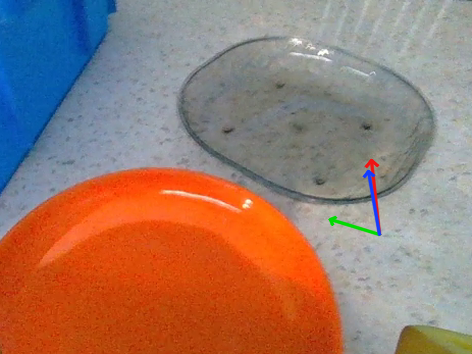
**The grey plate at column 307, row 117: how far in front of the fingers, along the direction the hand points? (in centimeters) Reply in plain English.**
The forward distance from the fingertips along the gripper's pointing direction to the grey plate at column 307, row 117 is 19.3 cm.

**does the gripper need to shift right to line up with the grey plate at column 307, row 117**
Yes.

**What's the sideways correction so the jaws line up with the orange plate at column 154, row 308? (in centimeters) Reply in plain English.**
Taken left-right from the claw, the orange plate at column 154, row 308 is located 1.8 cm to the left.

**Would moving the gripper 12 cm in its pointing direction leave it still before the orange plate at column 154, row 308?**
No.

